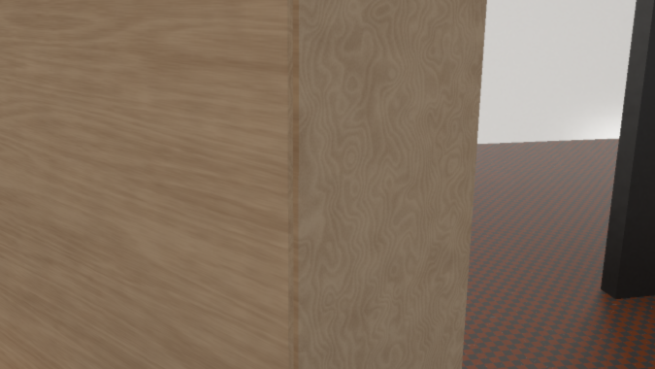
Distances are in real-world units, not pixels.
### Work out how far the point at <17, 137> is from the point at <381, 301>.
0.275 m

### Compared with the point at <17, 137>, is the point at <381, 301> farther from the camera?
No

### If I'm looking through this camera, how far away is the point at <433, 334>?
0.414 m

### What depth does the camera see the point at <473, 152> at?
0.412 m

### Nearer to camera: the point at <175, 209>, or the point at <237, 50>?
The point at <237, 50>

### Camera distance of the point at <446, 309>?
0.423 m

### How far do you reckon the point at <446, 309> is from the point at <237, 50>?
0.228 m

